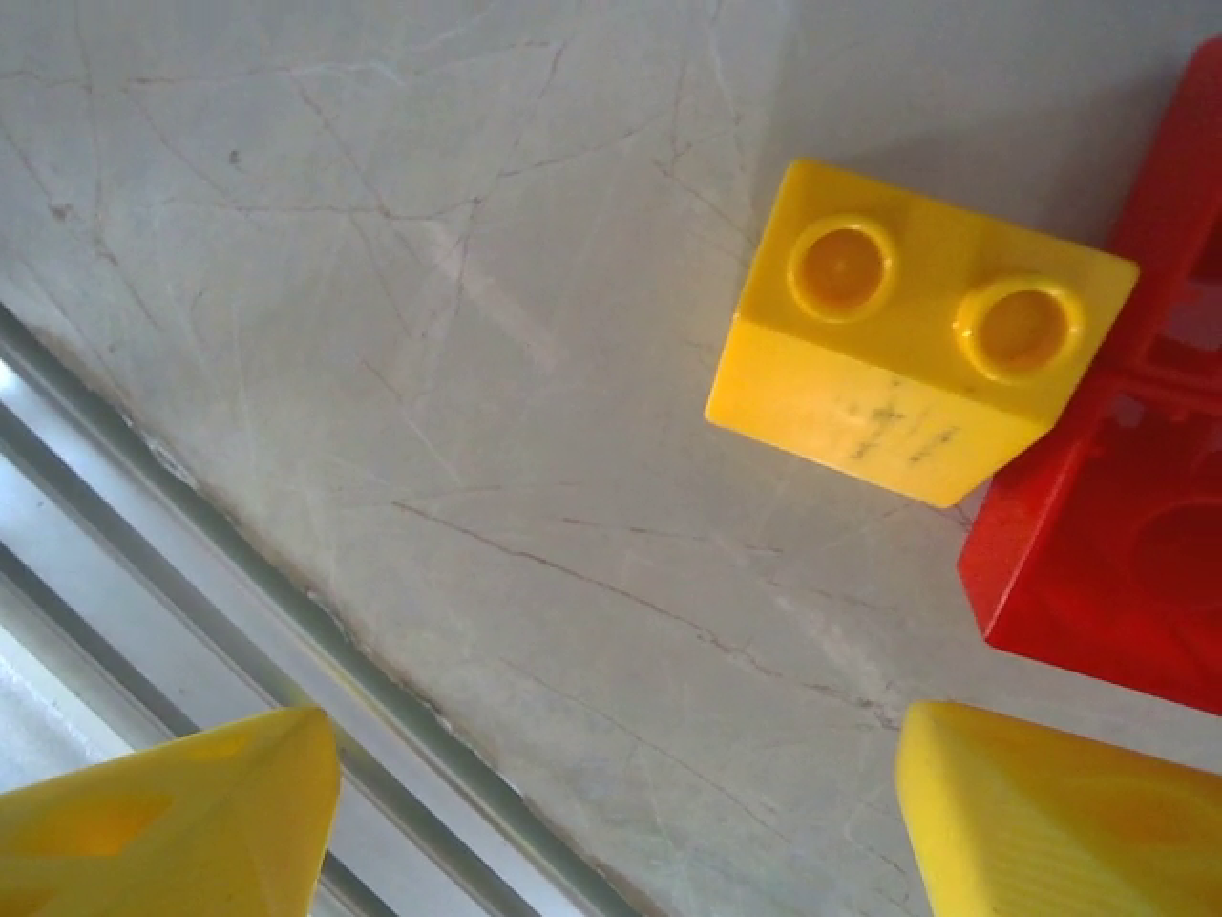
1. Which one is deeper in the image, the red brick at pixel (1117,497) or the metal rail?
The metal rail
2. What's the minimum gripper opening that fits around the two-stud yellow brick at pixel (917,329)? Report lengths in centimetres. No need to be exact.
3 cm
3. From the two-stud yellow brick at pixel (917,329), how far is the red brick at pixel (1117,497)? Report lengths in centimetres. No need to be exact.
3 cm
